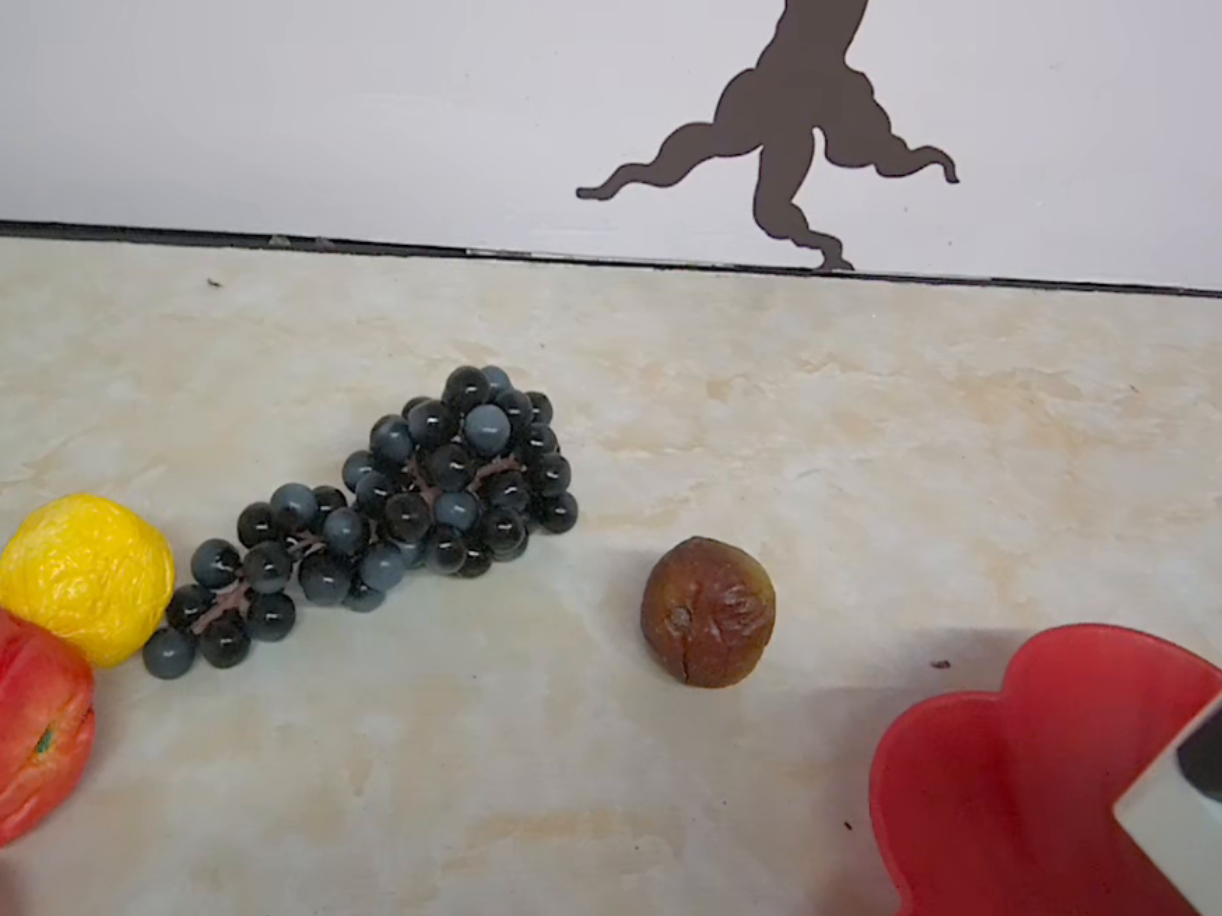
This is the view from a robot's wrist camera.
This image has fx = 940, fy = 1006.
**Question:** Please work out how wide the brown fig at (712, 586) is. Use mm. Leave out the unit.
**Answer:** 47

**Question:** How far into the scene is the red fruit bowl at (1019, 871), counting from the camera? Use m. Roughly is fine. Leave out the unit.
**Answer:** 0.31

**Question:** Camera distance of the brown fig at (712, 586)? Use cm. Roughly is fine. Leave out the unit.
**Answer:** 34

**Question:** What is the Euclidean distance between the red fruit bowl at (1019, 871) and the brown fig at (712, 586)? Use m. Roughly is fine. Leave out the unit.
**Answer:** 0.13

